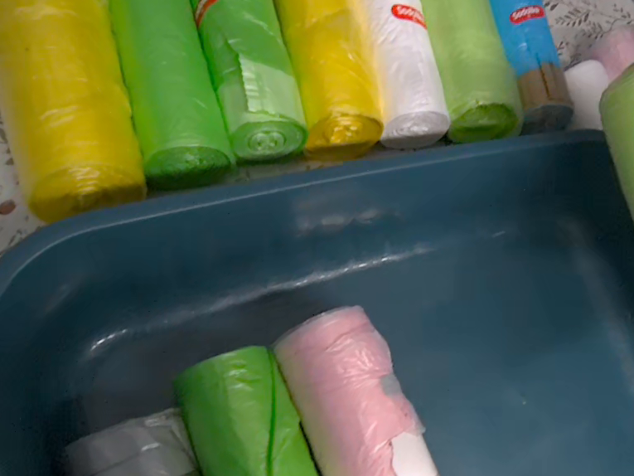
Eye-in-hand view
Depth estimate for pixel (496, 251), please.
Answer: About 13.5 inches from the camera.
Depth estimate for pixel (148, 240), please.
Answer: About 9.9 inches from the camera.
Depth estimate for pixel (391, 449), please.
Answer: About 9.2 inches from the camera.
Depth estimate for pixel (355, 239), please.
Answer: About 12.3 inches from the camera.
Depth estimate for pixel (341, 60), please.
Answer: About 12.9 inches from the camera.
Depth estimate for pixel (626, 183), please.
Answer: About 9.1 inches from the camera.
